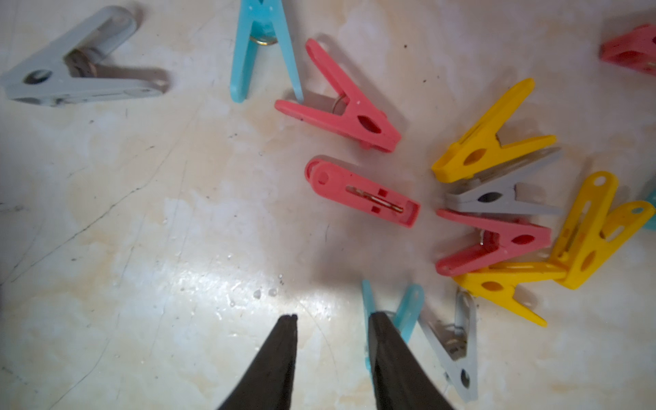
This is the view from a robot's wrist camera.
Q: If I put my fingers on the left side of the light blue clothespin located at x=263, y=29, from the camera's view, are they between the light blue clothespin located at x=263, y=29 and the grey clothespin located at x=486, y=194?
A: No.
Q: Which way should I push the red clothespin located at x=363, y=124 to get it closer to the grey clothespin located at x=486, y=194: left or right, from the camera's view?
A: Right.
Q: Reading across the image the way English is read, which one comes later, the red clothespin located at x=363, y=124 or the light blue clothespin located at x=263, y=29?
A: The red clothespin.
